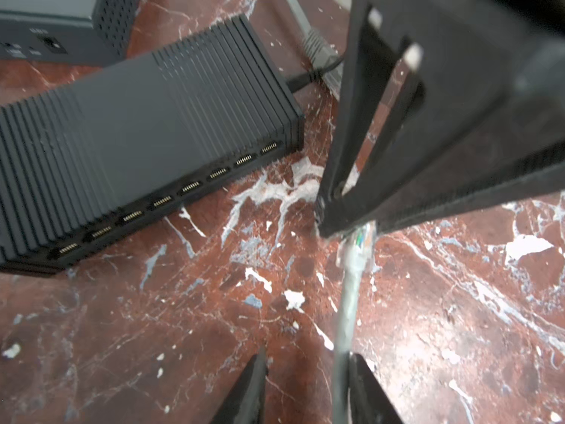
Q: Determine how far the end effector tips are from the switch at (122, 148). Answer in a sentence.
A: The separation between the fingertips and the switch at (122, 148) measures 4.6 inches.
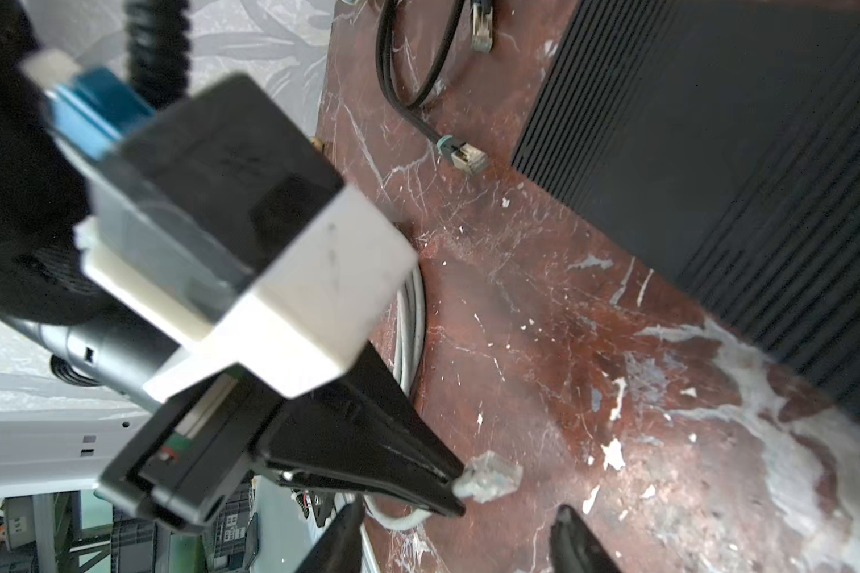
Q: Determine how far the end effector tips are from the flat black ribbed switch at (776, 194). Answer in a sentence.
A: The separation between the fingertips and the flat black ribbed switch at (776, 194) measures 4.2 inches.
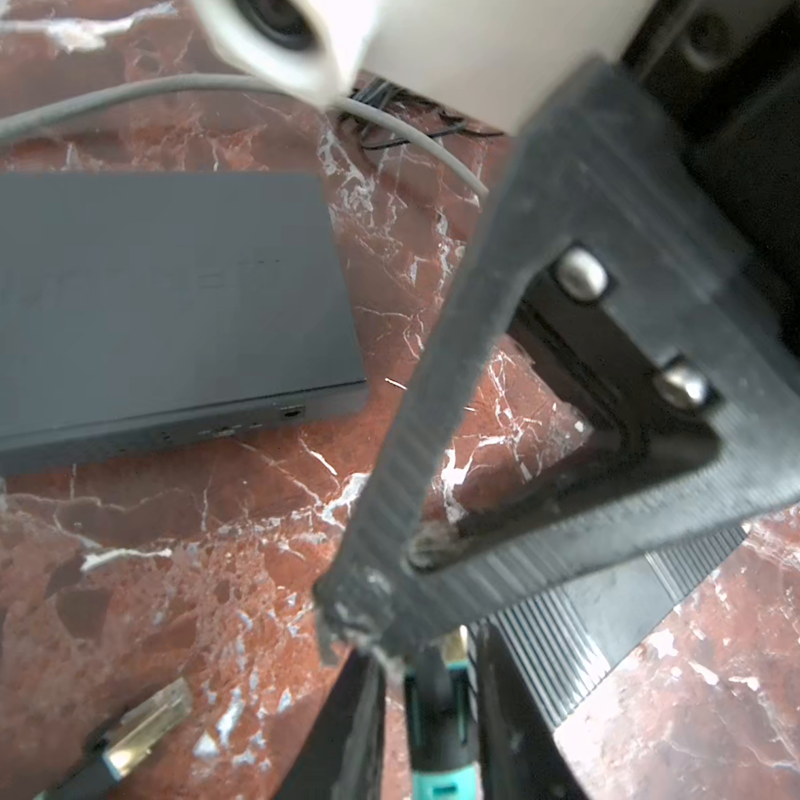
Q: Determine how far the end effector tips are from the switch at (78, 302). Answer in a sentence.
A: The separation between the fingertips and the switch at (78, 302) measures 6.3 inches.
